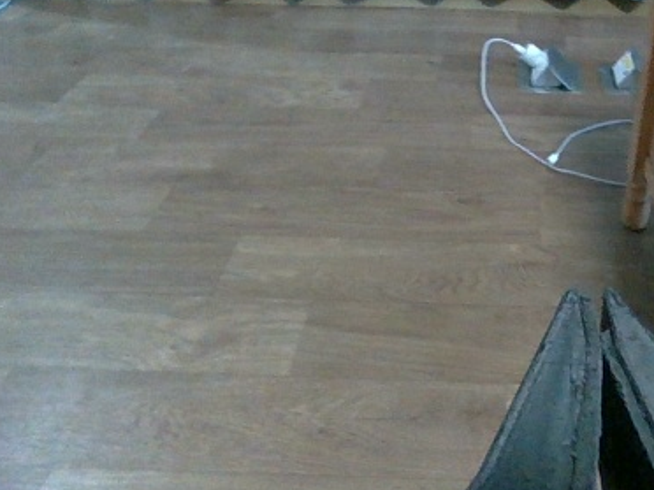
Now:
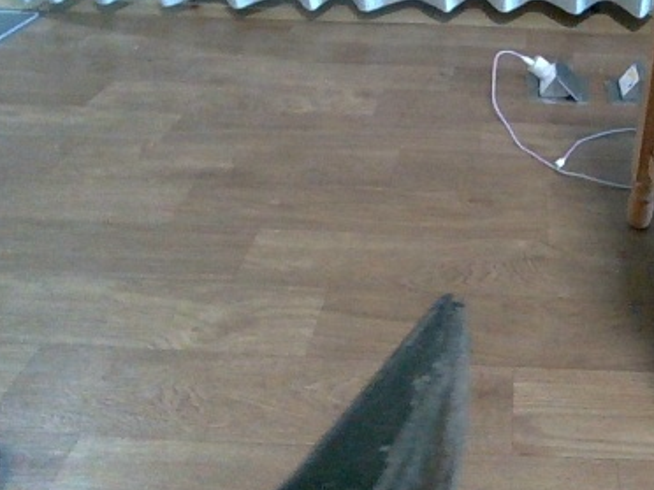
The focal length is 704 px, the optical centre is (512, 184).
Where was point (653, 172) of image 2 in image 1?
[649, 175]
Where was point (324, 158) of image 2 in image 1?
[307, 157]
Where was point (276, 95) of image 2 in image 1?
[258, 88]
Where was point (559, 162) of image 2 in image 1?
[552, 158]
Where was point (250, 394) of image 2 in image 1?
[231, 417]
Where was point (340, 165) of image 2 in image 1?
[324, 165]
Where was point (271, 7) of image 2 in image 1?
out of view
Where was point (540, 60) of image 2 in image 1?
[531, 47]
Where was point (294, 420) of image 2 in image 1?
[277, 446]
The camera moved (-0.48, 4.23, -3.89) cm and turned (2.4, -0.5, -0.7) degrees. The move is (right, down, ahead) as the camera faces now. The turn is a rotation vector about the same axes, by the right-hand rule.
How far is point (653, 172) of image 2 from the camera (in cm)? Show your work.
In image 1: (649, 175)
Lens distortion: small
With the camera's turn undone = (649, 175) rotated by (-2.4, 0.5, 0.7) degrees = (655, 206)
Disparity in y = 206 − 172 = 34 px
Pixels from centre = 206 − 184 = 22 px
Depth = (focal length × move down − pixels from centre × move ahead) ÷ disparity = (704 × 4.23 − 22 × (-3.89)) ÷ 34 = (2977.92 − (-85.58)) ÷ 34 = 3063.5 ÷ 34 = 90.1 cm
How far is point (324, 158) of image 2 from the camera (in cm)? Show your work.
In image 1: (307, 157)
Lens distortion: small
With the camera's turn undone = (307, 157) rotated by (-2.4, 0.5, 0.7) degrees = (314, 184)
Disparity in y = 184 − 158 = 26 px
Pixels from centre = 184 − 184 = 0 px
Depth = (focal length × move down − pixels from centre × move ahead) ÷ disparity = (704 × 4.23 − 0 × (-3.89)) ÷ 26 = (2977.92 − 0) ÷ 26 = 2977.92 ÷ 26 = 114.5 cm
